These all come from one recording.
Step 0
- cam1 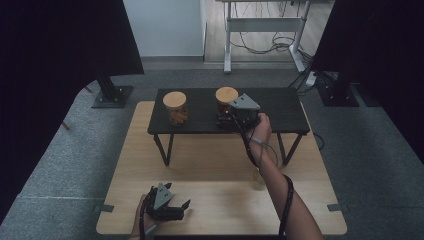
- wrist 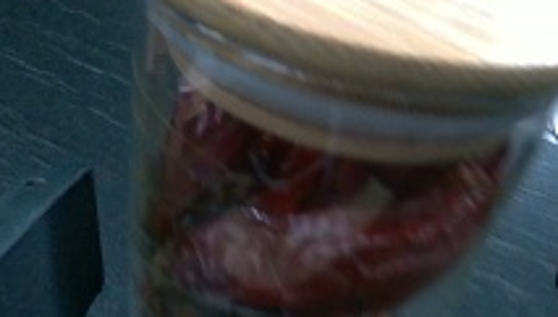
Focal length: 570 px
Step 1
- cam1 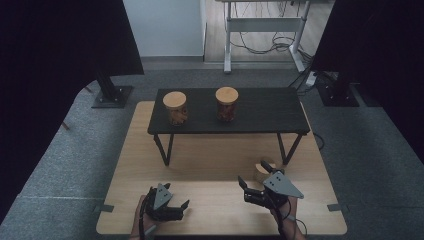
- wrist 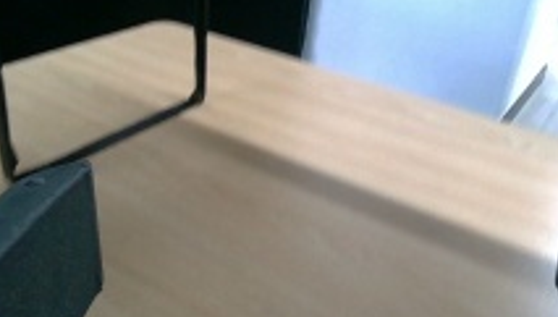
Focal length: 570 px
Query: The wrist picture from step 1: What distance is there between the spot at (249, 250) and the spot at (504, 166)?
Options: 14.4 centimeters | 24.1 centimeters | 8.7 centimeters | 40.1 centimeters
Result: 24.1 centimeters
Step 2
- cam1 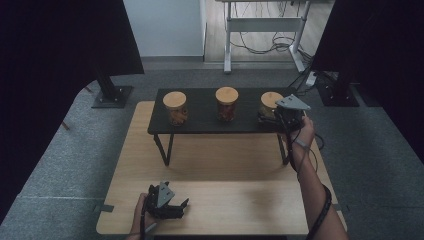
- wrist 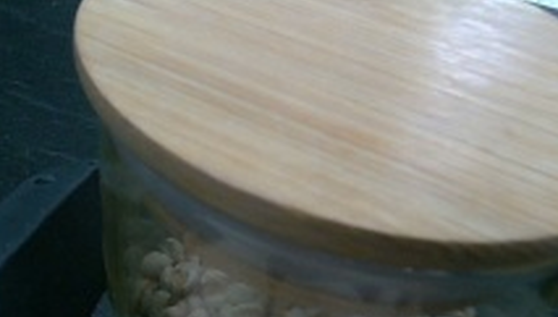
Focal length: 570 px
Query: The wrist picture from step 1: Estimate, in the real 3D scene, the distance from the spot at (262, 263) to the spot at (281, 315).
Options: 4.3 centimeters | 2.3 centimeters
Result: 4.3 centimeters
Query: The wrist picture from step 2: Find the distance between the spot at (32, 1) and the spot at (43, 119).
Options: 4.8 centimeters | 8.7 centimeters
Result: 8.7 centimeters
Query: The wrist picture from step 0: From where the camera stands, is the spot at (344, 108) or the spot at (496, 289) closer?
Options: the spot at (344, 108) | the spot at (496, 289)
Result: the spot at (344, 108)
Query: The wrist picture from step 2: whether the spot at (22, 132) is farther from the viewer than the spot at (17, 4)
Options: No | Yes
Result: No
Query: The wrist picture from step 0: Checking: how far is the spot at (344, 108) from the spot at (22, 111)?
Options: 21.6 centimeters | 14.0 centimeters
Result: 14.0 centimeters
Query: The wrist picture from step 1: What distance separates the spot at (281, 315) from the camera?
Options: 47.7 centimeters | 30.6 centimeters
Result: 30.6 centimeters
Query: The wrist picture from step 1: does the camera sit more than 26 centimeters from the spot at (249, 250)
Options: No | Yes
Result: Yes
